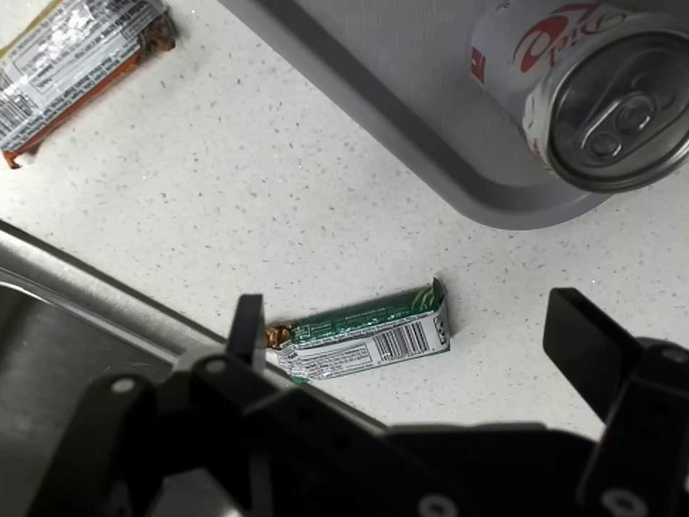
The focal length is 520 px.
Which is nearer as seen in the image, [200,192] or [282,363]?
[200,192]

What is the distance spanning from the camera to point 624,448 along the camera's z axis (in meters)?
0.08

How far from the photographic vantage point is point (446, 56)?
10.16 inches

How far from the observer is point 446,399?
39.9cm

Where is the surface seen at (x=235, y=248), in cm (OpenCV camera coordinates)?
(-6.8, -0.6, 32.0)

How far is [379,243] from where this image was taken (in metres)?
0.32

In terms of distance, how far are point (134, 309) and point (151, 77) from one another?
15.8 cm

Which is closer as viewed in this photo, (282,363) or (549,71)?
(549,71)

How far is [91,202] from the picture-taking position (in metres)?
0.30

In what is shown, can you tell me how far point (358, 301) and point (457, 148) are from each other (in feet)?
0.39

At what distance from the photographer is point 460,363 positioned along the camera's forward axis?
14.92 inches

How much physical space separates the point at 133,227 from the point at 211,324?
86 millimetres

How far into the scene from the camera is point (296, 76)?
0.866 feet

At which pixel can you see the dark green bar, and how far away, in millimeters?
[367, 334], 331 millimeters

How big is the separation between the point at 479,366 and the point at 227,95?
25.1cm

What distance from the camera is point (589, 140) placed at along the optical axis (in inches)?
6.85

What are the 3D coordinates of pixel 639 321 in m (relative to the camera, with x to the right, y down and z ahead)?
(0.193, 0.041, 0.360)

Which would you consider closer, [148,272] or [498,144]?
[498,144]
